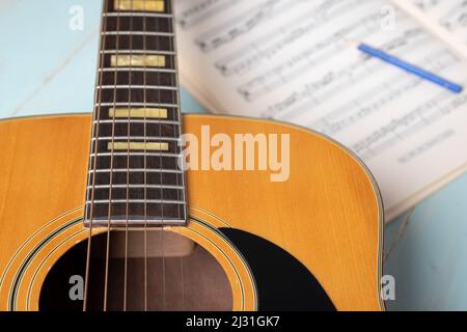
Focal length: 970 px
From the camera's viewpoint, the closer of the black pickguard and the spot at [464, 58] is the black pickguard.
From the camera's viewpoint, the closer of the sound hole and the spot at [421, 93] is the sound hole.
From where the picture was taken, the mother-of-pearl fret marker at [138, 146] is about 554 millimetres away.
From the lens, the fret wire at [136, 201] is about 536 millimetres away.
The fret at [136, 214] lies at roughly 532 millimetres from the camera.
